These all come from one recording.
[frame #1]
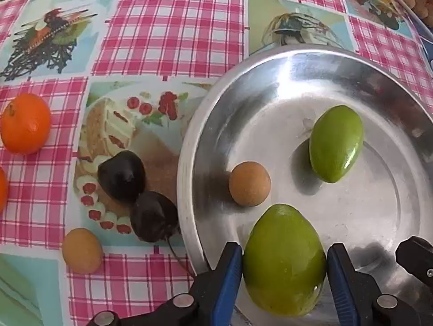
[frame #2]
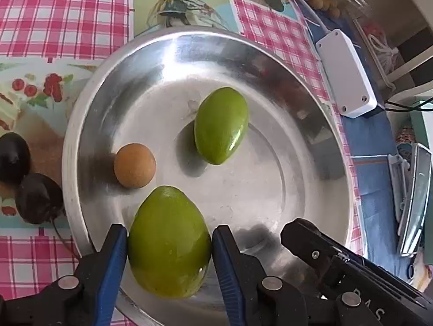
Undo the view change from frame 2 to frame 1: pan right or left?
right
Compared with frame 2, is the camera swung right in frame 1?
no
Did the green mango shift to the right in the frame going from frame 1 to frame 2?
no
